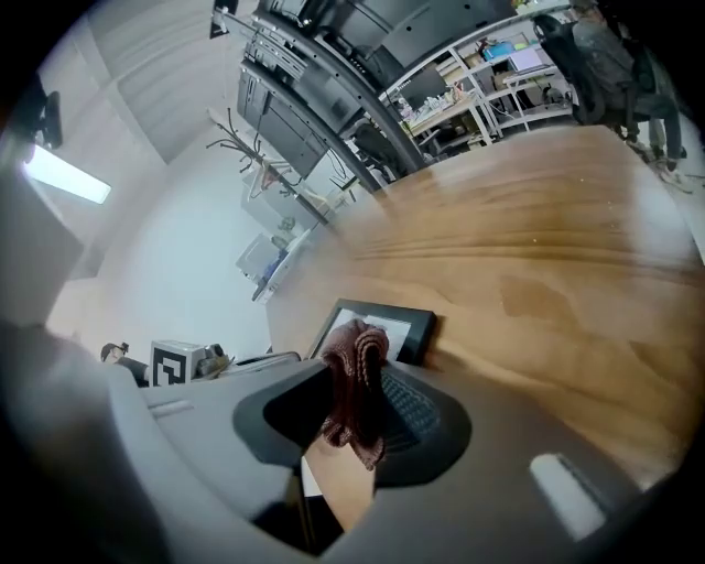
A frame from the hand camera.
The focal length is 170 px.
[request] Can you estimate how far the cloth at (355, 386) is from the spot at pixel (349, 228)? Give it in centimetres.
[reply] 46.4 cm.
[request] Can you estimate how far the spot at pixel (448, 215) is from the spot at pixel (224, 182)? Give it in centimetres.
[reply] 252.1 cm.
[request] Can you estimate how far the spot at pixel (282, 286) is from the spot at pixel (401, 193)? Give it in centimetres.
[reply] 57.6 cm.
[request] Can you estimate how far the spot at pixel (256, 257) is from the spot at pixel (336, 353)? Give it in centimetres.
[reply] 126.5 cm.
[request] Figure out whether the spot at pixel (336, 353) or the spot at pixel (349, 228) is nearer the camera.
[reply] The spot at pixel (336, 353).
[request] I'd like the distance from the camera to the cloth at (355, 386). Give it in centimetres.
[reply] 8.8 cm.
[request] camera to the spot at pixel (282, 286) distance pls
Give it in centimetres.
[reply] 67.9 cm.
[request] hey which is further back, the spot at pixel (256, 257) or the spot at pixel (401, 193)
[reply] The spot at pixel (256, 257).
